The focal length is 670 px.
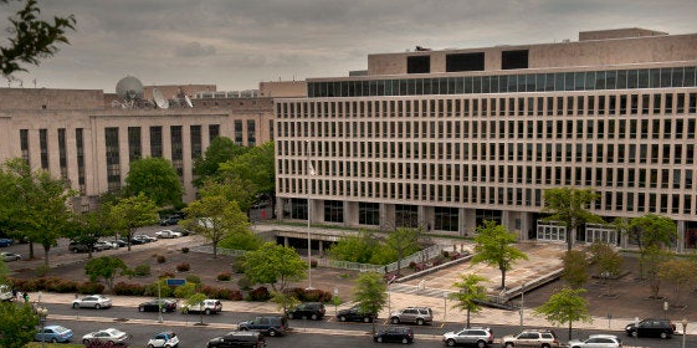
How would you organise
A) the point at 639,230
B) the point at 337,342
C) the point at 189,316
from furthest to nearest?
the point at 639,230 > the point at 189,316 > the point at 337,342

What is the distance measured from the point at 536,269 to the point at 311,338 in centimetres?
3438

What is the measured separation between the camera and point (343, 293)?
68004 mm

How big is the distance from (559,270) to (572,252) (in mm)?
11928

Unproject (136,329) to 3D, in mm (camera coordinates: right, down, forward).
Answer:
(-17884, 13124, 56413)

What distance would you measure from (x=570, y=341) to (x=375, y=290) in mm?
14879

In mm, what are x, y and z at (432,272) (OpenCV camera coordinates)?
(9598, 11239, 76972)

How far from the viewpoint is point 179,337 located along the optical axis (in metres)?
53.9

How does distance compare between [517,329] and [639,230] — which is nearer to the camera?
[517,329]

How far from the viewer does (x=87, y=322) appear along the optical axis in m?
59.1

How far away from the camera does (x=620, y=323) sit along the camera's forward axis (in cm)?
5649

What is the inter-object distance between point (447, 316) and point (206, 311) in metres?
21.8

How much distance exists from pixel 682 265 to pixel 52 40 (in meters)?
56.7

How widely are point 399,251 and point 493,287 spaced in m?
11.9

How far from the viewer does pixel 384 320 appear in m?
58.8

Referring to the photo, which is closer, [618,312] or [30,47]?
[30,47]

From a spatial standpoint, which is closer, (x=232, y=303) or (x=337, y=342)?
(x=337, y=342)

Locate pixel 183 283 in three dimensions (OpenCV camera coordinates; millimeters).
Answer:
(-16400, 10911, 66603)

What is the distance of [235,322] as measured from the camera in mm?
58460

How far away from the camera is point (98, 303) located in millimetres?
63943

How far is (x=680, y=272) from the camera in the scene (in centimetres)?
5976

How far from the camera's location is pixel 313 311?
58948 millimetres

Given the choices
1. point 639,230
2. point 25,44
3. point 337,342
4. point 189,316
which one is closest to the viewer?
point 25,44
